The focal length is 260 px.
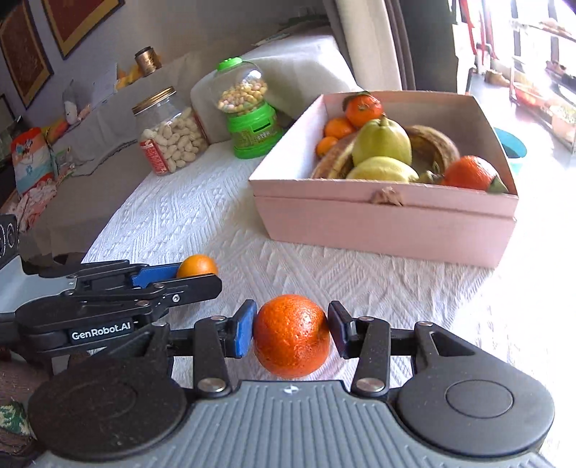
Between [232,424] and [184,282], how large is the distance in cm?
13.6

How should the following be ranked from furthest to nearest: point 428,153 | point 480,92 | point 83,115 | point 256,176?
1. point 480,92
2. point 83,115
3. point 428,153
4. point 256,176

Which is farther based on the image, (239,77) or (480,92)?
(480,92)

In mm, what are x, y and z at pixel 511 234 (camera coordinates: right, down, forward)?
(146, -5, 133)

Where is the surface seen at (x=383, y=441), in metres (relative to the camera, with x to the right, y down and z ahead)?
(0.018, 0.038, 0.038)

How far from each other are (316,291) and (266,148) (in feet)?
0.820

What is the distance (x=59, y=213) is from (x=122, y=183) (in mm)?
541

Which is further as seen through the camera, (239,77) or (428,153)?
(239,77)

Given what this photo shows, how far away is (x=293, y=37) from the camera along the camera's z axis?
19.28 inches

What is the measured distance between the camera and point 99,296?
127mm

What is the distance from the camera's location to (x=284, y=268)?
0.723 ft

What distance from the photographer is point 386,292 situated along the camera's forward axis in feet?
0.586

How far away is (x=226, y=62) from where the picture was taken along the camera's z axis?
0.298 metres

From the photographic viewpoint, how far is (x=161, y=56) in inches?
39.70

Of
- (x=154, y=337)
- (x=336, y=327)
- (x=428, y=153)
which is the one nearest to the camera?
(x=154, y=337)

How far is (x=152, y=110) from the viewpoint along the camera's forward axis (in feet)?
1.221

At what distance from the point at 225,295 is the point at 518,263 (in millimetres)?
243

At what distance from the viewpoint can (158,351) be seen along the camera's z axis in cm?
6.9

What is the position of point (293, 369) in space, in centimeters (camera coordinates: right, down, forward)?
(0.1, 5.6, 10.9)

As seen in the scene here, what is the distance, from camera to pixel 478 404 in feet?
0.136

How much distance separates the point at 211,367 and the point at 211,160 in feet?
1.340

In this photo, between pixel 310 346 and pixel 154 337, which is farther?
pixel 310 346

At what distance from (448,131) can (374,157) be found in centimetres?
16.1
